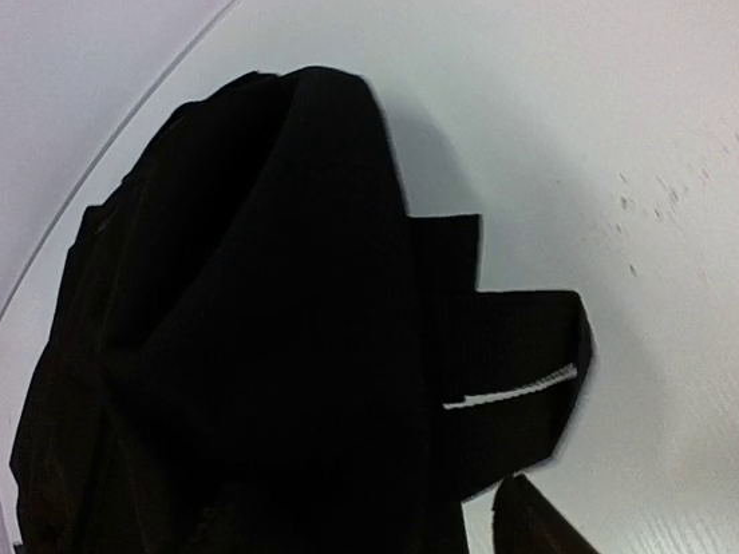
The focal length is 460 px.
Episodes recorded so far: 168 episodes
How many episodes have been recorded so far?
A total of 168 episodes have been recorded so far.
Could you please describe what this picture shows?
The picture shows a dark, bulky fabric item with a folded strap protruding from its side, resting on a pale surface with a curved edge.
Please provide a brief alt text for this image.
Black fabric item with strap on white surface
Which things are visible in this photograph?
A black fabric item, a looped black strap and a white surface with a few dark marks are visible.
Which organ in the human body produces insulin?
The pancreas
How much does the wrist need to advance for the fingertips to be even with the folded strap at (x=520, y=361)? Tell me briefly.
The folded strap at (x=520, y=361): 10.3 cm.
